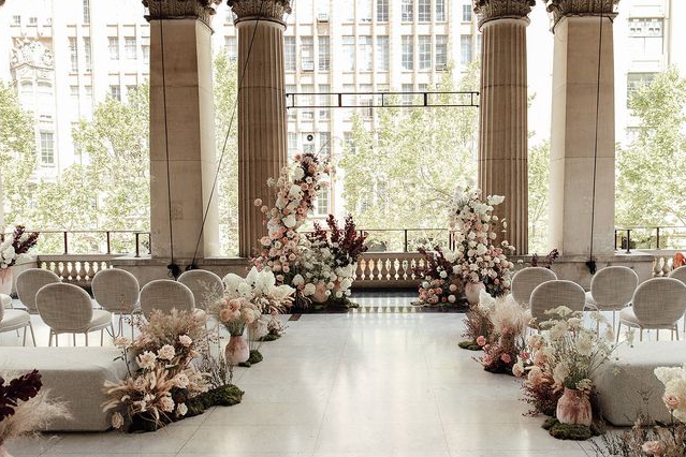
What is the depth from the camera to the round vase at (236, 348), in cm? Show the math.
Edges: (237, 335), (237, 365)
Physical size across the line of sight ≈ 35.1 cm
Size in pixels = 365 − 335 = 30 px
Focal length ≈ 520 px
Depth = focal length × physical size ÷ size in pixels = 520 × 35.1 ÷ 30 = 608.4 cm
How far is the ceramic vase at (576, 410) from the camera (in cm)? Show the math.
Edges: (574, 389), (574, 425)
Physical size across the line of sight ≈ 28.7 cm
Size in pixels = 425 − 389 = 36 px
Depth = focal length × physical size ÷ size in pixels = 520 × 28.7 ÷ 36 = 414.6 cm
